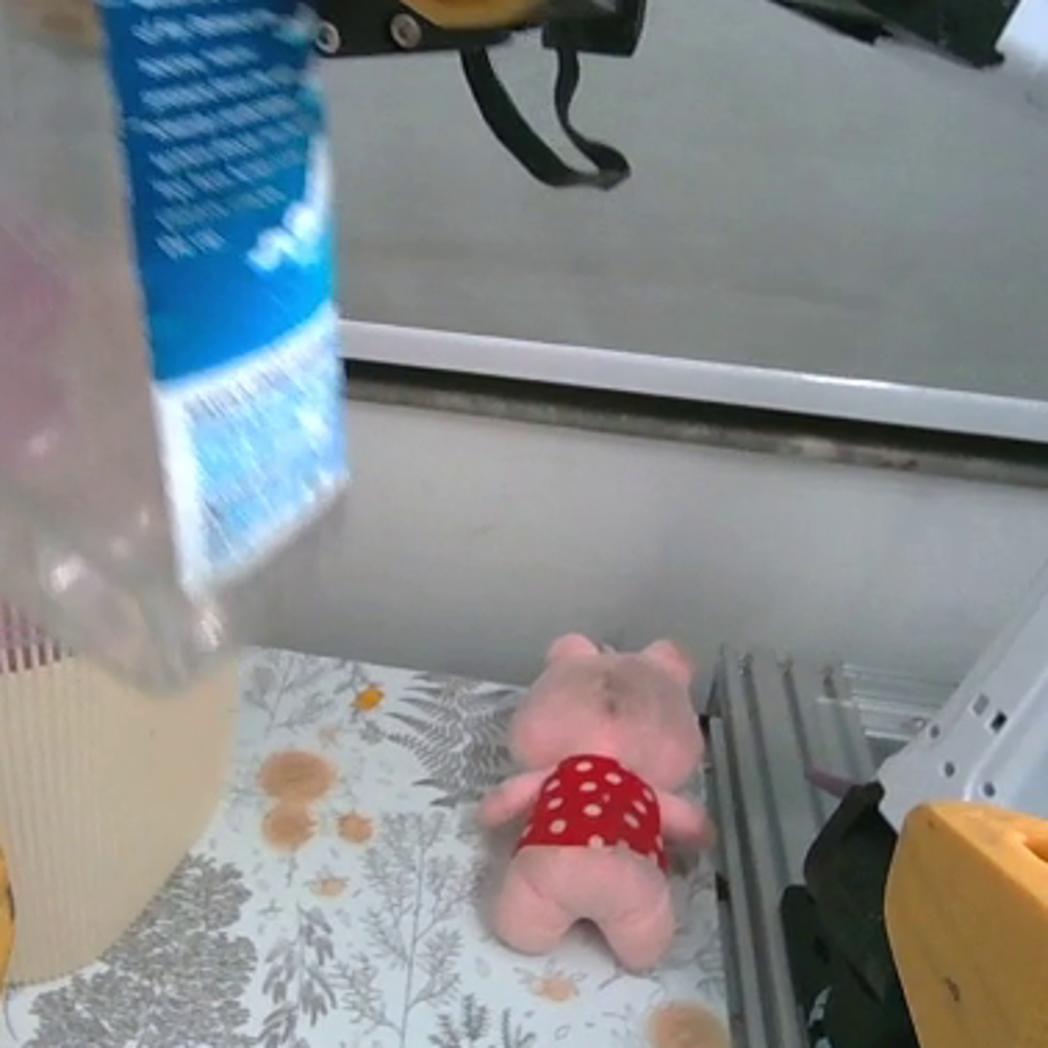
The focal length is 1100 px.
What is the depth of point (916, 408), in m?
0.751
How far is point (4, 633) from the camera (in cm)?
41.9
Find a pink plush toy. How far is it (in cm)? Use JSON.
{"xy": [591, 805], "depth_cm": 56.8}
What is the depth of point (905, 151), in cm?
68.7
